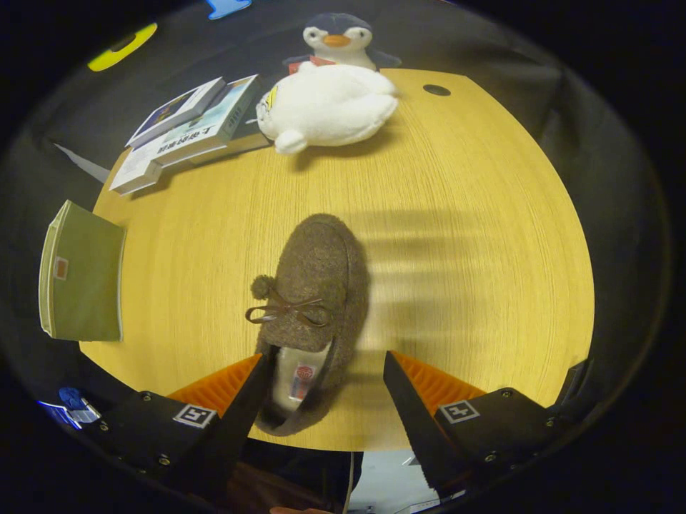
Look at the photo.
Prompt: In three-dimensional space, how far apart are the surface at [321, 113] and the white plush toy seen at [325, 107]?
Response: Approximately 0.009 m.

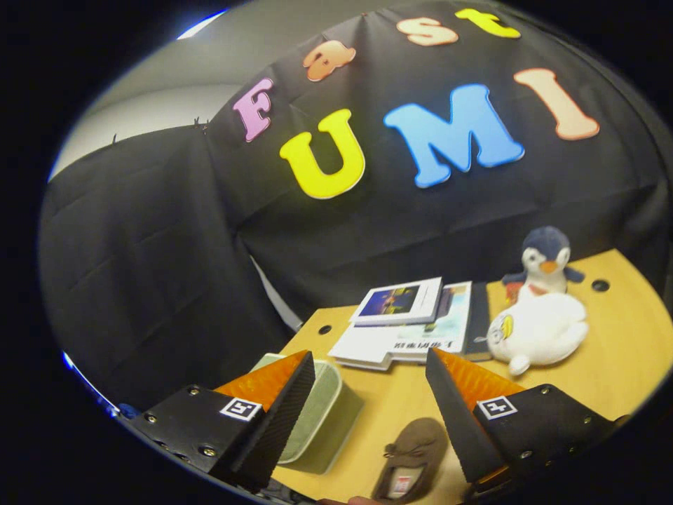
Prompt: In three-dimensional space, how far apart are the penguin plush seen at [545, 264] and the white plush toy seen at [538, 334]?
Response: Approximately 0.144 m.

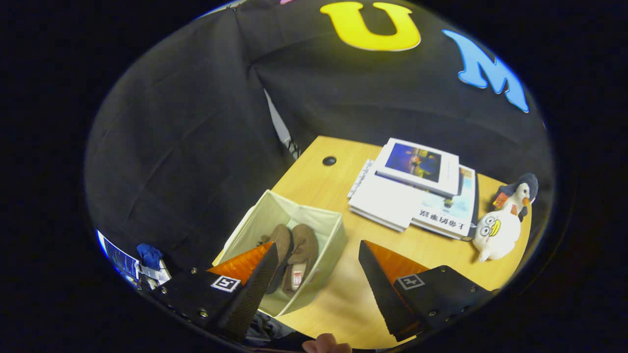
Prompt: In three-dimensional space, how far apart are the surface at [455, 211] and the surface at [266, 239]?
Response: Approximately 0.486 m.

